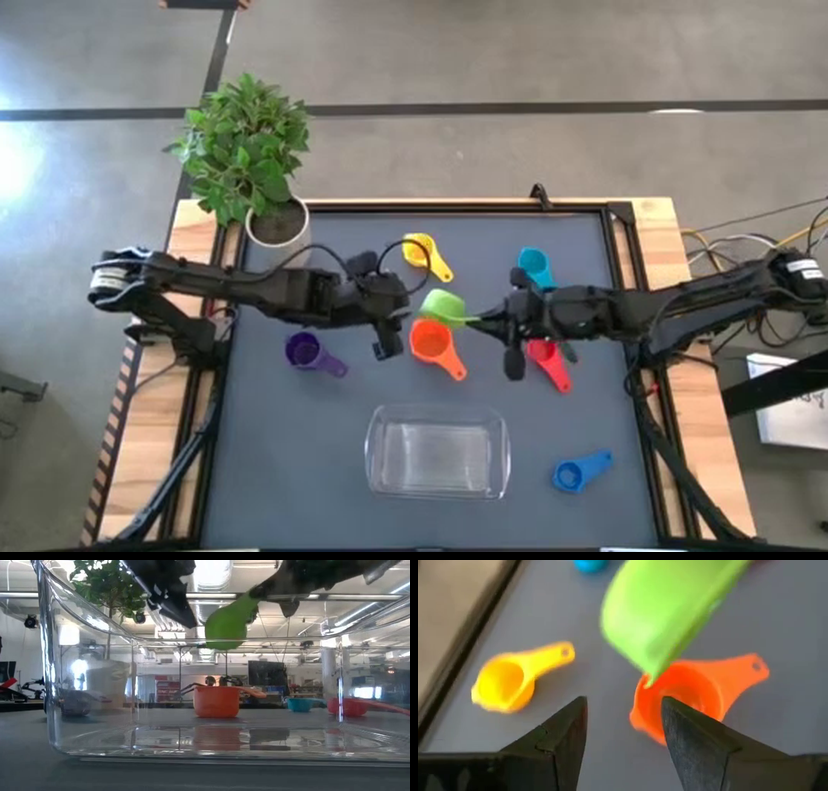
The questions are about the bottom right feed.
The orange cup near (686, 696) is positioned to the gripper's right.
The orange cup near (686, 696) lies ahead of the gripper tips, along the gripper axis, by 5 inches.
